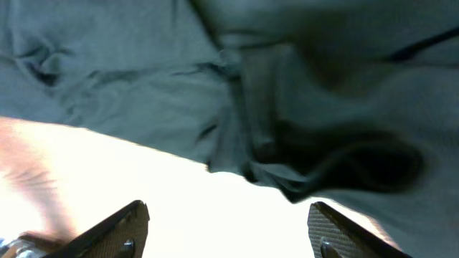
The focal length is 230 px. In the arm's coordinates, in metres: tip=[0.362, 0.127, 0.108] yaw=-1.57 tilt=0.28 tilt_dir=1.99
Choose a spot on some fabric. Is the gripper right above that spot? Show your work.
Fabric: pixel (254, 86)
Going straight down, the gripper lands at: (254, 132)
Error right in the picture ≈ -0.003 m
Error up in the picture ≈ 0.028 m
Picture right, in the arm's axes = (cos(yaw), sin(yaw)) = (cos(-1.57), sin(-1.57)) = (0.001, -1.000)
Picture up, in the arm's axes = (-sin(yaw), cos(yaw)) = (1.000, 0.001)
Move = error right × picture right + error up × picture up = -0.003 × (0.001, -1.000) + 0.028 × (1.000, 0.001) = (0.028, 0.003) m
Goal = tip + move = (0.362, 0.127) + (0.028, 0.003) = (0.390, 0.130) m
Length of the move = √(0.028² + 0.003²) = 0.028 m
Lined up (within 0.02 m)? 0.028 ≥ 0.02, so no
